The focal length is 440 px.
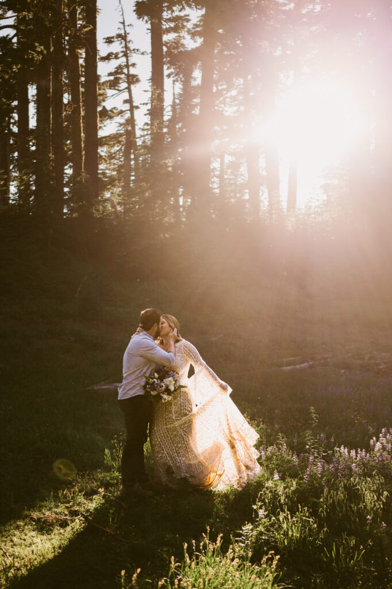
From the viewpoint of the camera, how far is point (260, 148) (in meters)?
32.4

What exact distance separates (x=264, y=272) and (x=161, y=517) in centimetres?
1876

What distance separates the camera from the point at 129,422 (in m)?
6.33

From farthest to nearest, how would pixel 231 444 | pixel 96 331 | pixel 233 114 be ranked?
pixel 233 114
pixel 96 331
pixel 231 444

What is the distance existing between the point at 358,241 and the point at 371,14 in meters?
11.6

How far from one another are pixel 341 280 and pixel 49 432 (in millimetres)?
19147

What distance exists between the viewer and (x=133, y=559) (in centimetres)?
472

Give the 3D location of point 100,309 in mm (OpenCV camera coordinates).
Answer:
(-3861, 614, 17891)

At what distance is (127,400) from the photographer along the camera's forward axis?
20.8ft

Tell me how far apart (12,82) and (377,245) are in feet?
86.0

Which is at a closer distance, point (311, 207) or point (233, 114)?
point (311, 207)

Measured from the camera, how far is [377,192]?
73.9 ft

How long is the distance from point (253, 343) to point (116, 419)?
788 centimetres

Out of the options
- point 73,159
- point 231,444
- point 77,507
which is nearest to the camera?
point 77,507

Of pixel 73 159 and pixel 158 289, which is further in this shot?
pixel 73 159

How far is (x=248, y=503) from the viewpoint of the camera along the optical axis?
235 inches

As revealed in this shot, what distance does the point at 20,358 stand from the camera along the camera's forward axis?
12547 mm

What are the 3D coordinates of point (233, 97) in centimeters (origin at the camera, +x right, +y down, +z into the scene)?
(273, -1451, 3269)

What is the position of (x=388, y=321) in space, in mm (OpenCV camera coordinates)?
(8773, 1246, 20234)

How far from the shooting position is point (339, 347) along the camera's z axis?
16391mm

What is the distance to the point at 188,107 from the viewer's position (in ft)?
92.0

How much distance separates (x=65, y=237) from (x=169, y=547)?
19.5m

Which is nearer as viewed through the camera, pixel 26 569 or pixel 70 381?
pixel 26 569
